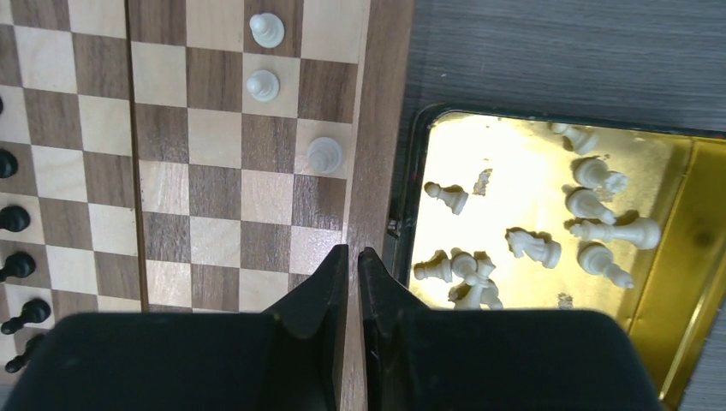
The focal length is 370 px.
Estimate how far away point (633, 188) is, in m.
0.23
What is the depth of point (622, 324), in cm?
25.3
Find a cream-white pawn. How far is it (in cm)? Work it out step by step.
Location: (449, 194)
Edge pixels: (432, 182), (463, 205)
Size in pixels = √((463 - 432)² + (205 - 182)²) = 39 px
True size ≈ 2.3 cm
Distance = focal length × true size / size in pixels = 370 × 2.3 / 39 = 21.8 cm
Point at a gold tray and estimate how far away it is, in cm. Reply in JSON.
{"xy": [663, 312], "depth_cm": 22.9}
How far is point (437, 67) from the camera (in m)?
0.21
